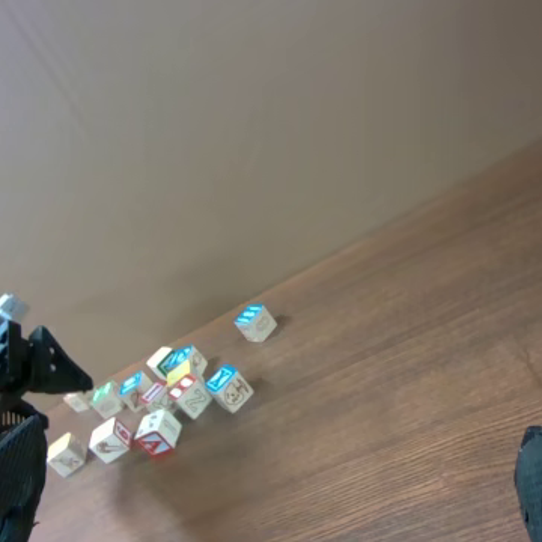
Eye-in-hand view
Horizontally, the white animal cube at (228, 384) is offset from the gripper to the left.
The white animal cube at (228, 384) lies at roughly 459 millimeters from the camera.
